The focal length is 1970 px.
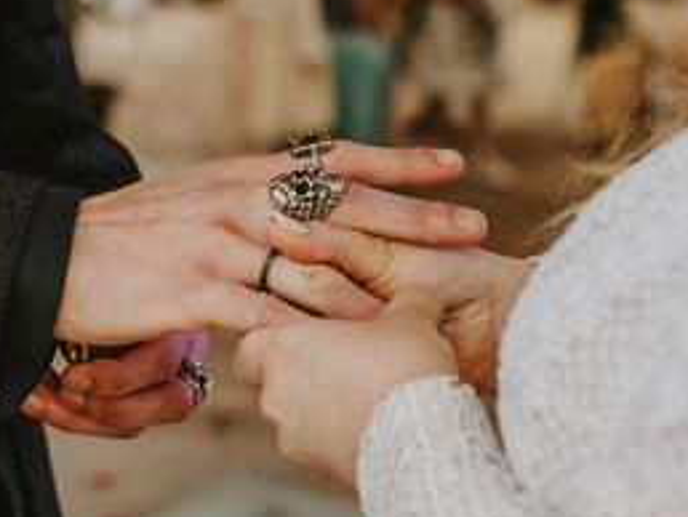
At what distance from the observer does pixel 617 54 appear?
781 cm

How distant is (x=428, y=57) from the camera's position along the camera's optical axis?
9.56 m

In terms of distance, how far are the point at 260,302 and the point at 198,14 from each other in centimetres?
904

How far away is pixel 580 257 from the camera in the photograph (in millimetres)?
1060

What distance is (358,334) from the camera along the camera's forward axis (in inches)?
46.2

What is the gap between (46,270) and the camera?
1.26 m

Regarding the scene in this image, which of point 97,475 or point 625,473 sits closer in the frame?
point 625,473

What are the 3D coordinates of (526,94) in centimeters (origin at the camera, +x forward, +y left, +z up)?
(1270, -117, 105)

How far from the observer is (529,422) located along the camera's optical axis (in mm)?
1050

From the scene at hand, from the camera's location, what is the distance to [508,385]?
1081mm

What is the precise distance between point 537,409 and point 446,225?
1.22 ft

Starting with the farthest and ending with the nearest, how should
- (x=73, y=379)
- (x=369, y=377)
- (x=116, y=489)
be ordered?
(x=116, y=489) > (x=73, y=379) > (x=369, y=377)

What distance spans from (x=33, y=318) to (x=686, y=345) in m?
0.48

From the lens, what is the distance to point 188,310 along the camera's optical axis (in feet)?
4.30

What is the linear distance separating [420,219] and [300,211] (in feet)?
0.29

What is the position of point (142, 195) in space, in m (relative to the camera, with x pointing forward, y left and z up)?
(1.33, 0.14, 0.04)

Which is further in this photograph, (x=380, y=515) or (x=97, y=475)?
(x=97, y=475)

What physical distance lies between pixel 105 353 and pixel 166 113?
349 inches

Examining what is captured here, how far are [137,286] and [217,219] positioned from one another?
8 centimetres

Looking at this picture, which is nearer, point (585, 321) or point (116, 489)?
point (585, 321)

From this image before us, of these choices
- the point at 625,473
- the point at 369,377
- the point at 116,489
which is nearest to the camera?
the point at 625,473

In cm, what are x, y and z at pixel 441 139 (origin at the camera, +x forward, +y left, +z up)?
(1018, -50, 61)

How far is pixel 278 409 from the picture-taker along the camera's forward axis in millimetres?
1195
